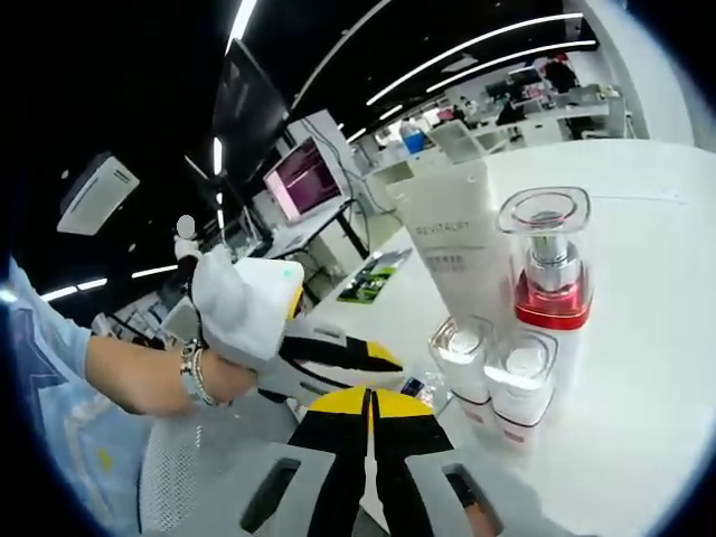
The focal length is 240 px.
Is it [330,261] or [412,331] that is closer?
[412,331]

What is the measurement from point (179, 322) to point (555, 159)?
178.0 cm

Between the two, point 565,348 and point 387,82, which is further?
point 387,82

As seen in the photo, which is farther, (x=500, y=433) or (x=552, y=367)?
(x=500, y=433)

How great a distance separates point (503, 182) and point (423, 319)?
0.50 meters

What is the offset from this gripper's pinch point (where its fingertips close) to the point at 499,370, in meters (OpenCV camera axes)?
(0.039, -0.020, -0.048)

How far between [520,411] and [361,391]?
7.4 centimetres

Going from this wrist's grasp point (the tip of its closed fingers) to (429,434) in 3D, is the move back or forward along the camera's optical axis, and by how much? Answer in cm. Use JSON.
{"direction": "back", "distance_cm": 6.2}

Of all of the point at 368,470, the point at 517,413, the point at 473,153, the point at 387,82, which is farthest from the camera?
the point at 387,82

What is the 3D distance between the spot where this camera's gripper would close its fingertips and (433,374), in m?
0.12

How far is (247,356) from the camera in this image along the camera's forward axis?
5.40 inches

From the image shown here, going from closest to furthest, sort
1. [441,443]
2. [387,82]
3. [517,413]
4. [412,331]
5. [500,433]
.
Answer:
[441,443] → [517,413] → [500,433] → [412,331] → [387,82]

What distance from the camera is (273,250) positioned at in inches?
28.89

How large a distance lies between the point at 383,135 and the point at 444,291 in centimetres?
533.2

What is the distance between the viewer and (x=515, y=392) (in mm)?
74

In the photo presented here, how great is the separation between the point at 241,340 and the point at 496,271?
0.502 ft

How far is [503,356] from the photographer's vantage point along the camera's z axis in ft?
0.27

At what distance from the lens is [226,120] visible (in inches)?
23.87

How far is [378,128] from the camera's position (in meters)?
4.36

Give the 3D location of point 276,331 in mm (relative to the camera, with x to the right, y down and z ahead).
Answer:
(-62, 33, 141)

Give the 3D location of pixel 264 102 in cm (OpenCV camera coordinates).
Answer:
(-28.7, -47.0, 44.3)

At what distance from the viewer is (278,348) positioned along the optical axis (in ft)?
0.47

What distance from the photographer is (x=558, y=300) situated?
2.93 inches

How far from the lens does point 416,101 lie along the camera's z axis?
3972mm

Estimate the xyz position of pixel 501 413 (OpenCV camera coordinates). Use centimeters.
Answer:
(6.3, 6.5, 9.1)

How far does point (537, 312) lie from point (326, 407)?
0.309ft

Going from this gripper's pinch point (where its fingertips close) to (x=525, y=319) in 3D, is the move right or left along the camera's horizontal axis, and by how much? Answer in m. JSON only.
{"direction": "right", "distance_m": 0.056}
